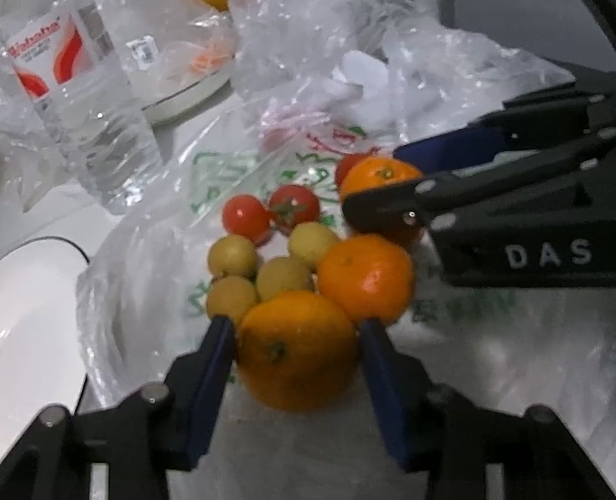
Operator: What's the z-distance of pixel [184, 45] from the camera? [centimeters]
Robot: 28.1cm
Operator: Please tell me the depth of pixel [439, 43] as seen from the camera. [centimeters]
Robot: 19.9cm
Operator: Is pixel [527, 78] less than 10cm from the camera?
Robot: no
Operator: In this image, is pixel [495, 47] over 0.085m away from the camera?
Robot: yes
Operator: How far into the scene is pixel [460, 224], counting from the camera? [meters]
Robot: 0.078m
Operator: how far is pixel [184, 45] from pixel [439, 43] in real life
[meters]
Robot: 0.229m
